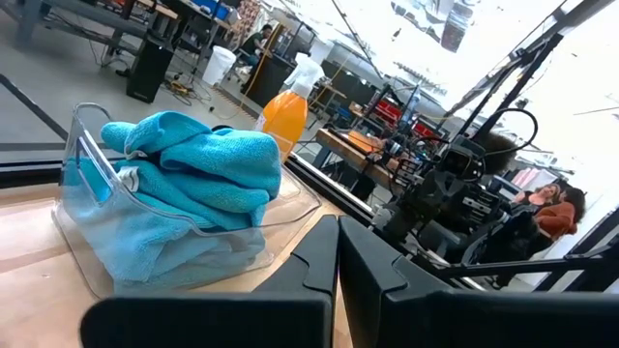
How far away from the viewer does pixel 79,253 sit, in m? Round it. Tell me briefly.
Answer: Roughly 0.3 meters from the viewpoint.
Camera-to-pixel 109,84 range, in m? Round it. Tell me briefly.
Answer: Its depth is about 3.1 meters.
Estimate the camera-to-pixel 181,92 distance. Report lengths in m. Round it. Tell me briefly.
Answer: 4.2 meters from the camera.
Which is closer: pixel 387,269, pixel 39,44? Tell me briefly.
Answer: That's pixel 387,269.
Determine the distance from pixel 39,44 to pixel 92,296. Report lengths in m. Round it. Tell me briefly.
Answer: Roughly 3.8 meters.
